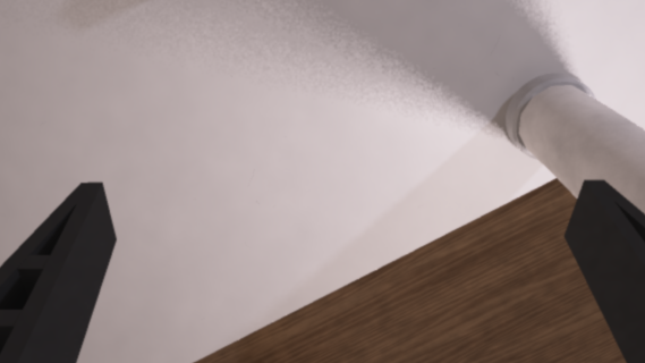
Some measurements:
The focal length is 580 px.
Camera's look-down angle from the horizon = 62°
